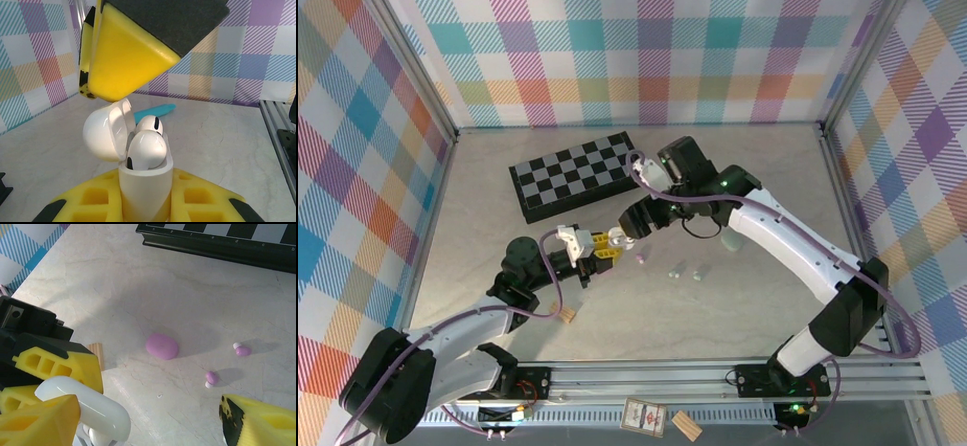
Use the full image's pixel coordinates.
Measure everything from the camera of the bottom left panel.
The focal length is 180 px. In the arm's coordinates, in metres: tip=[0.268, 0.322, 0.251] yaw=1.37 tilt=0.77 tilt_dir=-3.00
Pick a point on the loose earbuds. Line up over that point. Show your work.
Loose earbuds: pixel (211, 379)
Going straight down, the gripper lands at: (191, 389)
Error right in the image: about 0.034 m
Error up in the image: about 0.016 m
Image right, in the arm's axes = (cos(yaw), sin(yaw)) = (cos(1.37), sin(1.37)) = (0.199, 0.980)
Image up, in the arm's axes = (-sin(yaw), cos(yaw)) = (-0.980, 0.199)
Move = error right * image right + error up * image up = 0.034 * (0.199, 0.980) + 0.016 * (-0.980, 0.199) = (-0.009, 0.037) m
Target = tip + move = (0.268, 0.322) + (-0.009, 0.037) = (0.259, 0.359) m
Distance to move = sqrt((-0.009)^2 + 0.037^2) = 0.038 m
Lined up already (within 0.02 m)? 0.038 >= 0.02, so no
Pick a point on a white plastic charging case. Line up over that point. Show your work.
White plastic charging case: pixel (88, 404)
Going straight down, the gripper lands at: (191, 389)
Error right in the image: about -0.033 m
Error up in the image: about -0.001 m
Image right, in the arm's axes = (cos(yaw), sin(yaw)) = (cos(1.37), sin(1.37)) = (0.199, 0.980)
Image up, in the arm's axes = (-sin(yaw), cos(yaw)) = (-0.980, 0.199)
Move = error right * image right + error up * image up = -0.033 * (0.199, 0.980) + (-0.001) * (-0.980, 0.199) = (-0.006, -0.033) m
Target = tip + move = (0.268, 0.322) + (-0.006, -0.033) = (0.262, 0.289) m
Distance to move = sqrt((-0.006)^2 + (-0.033)^2) = 0.034 m
Lined up already (within 0.02 m)? 0.034 >= 0.02, so no
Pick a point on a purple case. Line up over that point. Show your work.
Purple case: pixel (162, 346)
Going straight down, the gripper lands at: (191, 389)
Error right in the image: about -0.045 m
Error up in the image: about 0.076 m
Image right, in the arm's axes = (cos(yaw), sin(yaw)) = (cos(1.37), sin(1.37)) = (0.199, 0.980)
Image up, in the arm's axes = (-sin(yaw), cos(yaw)) = (-0.980, 0.199)
Move = error right * image right + error up * image up = -0.045 * (0.199, 0.980) + 0.076 * (-0.980, 0.199) = (-0.083, -0.029) m
Target = tip + move = (0.268, 0.322) + (-0.083, -0.029) = (0.185, 0.293) m
Distance to move = sqrt((-0.083)^2 + (-0.029)^2) = 0.088 m
Lined up already (within 0.02 m)? 0.088 >= 0.02, so no
